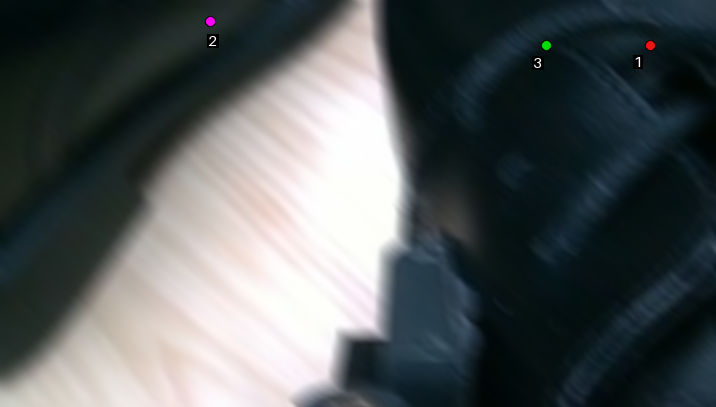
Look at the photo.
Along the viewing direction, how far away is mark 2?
0.243 meters
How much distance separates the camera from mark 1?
0.096 meters
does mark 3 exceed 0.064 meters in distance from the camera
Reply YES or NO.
YES
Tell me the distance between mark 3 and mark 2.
0.151 meters
